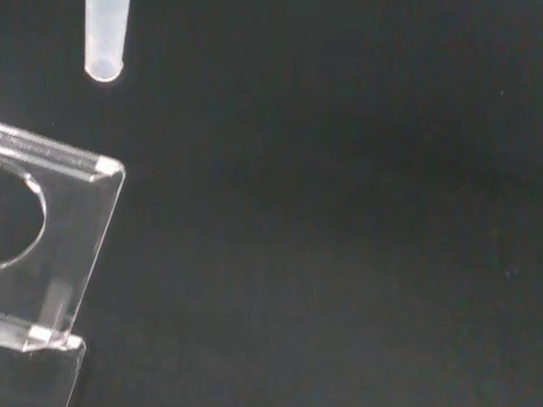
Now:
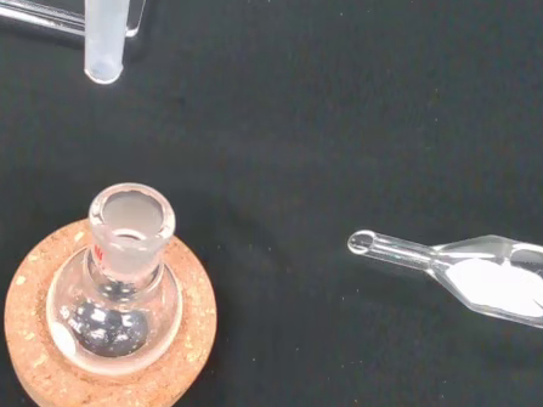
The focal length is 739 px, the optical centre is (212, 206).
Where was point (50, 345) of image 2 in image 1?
out of view
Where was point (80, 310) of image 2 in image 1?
out of view
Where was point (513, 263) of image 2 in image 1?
out of view
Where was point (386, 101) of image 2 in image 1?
out of view
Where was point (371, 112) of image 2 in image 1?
out of view
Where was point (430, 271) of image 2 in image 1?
out of view
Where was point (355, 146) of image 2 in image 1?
out of view
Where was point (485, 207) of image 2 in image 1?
out of view
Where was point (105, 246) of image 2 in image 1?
out of view
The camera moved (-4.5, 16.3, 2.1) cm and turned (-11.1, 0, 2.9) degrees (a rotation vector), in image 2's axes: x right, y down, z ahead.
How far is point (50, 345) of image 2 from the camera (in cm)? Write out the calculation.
In image 1: out of view, so can't triangulate
Depth by eye ≈ 27.1 cm
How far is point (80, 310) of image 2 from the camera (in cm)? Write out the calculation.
In image 1: out of view, so can't triangulate
Depth by eye ≈ 26.8 cm
